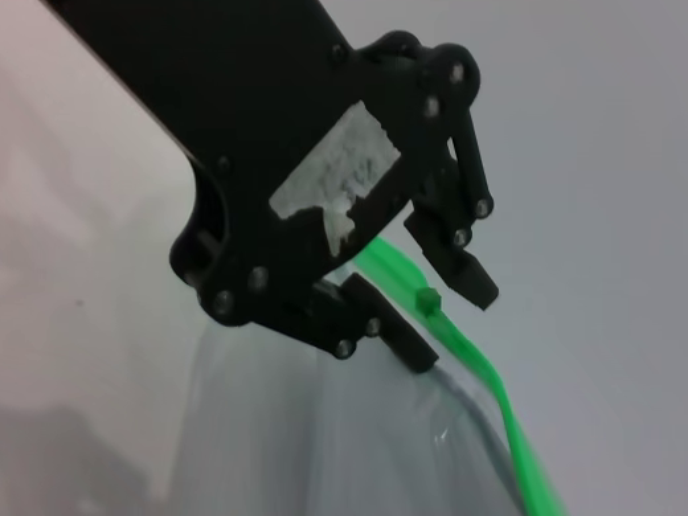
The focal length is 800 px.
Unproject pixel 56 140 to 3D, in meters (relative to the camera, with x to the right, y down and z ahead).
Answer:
(-0.133, -0.054, 0.368)

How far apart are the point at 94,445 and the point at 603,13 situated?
0.35 metres

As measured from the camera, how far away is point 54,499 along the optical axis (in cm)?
29.4

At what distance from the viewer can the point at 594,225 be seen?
43.5 centimetres

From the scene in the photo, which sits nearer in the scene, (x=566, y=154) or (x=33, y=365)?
(x=33, y=365)

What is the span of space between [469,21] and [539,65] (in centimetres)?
6.2

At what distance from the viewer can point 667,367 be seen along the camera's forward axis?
1.318ft

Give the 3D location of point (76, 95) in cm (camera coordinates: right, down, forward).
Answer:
(-13.1, -8.0, 39.1)

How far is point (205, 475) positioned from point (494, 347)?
189 millimetres

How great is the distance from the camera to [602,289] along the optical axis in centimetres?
42.8

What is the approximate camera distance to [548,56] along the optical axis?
0.47 metres

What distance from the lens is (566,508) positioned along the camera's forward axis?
42.3 cm

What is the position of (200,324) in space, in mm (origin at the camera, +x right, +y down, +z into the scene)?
(-70, 33, 390)

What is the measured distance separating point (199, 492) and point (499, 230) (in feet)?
0.76

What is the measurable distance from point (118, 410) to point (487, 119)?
0.919ft

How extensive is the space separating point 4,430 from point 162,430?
0.07 m

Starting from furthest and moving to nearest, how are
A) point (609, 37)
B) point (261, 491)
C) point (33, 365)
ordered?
point (609, 37), point (261, 491), point (33, 365)

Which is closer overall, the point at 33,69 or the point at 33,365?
the point at 33,365

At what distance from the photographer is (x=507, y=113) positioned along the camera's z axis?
480mm

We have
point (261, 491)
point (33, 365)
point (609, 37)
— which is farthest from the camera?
point (609, 37)

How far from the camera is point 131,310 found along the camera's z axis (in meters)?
0.36

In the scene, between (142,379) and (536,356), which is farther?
(536,356)

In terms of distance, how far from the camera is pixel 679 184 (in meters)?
0.41
